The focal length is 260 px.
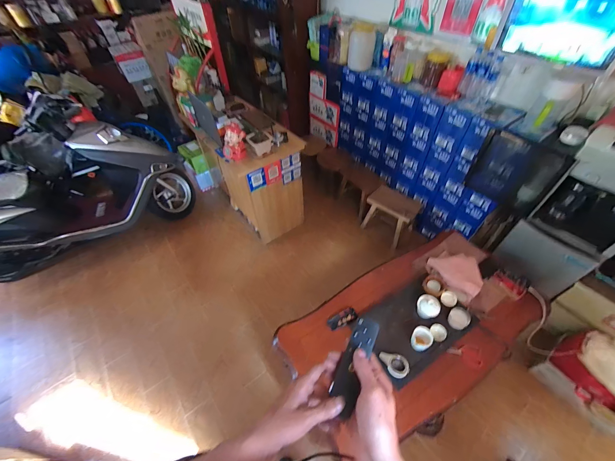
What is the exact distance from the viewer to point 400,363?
1010mm

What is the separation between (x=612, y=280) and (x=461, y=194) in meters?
0.762

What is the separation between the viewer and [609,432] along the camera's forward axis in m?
1.161

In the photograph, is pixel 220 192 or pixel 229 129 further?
pixel 220 192

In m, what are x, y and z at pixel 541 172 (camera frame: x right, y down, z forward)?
(1.087, -0.269, 1.217)

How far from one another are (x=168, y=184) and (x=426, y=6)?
219.0 centimetres

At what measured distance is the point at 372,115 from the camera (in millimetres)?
1935

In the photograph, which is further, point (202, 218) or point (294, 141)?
point (202, 218)

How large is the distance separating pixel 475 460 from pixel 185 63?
2.848 m

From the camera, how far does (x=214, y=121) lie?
1588mm

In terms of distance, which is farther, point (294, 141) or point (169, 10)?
point (169, 10)

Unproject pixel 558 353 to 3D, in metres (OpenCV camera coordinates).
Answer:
(1.226, 0.600, 1.283)

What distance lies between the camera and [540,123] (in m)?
1.269

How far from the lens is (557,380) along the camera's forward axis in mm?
1263

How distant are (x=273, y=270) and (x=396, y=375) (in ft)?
3.850

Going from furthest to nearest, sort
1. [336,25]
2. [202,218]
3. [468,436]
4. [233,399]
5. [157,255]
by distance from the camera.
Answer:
[202,218] → [157,255] → [336,25] → [233,399] → [468,436]

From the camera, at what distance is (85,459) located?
127.3cm

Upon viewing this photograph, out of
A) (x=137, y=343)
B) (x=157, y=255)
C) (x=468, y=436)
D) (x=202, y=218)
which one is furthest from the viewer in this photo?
(x=202, y=218)

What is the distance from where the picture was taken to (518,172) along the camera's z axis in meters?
1.348

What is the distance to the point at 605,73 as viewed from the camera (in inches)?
44.22

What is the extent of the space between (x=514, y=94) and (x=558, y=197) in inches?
25.22

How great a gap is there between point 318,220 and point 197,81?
141.7 cm

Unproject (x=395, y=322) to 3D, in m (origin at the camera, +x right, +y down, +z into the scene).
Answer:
(0.381, 0.396, 1.134)
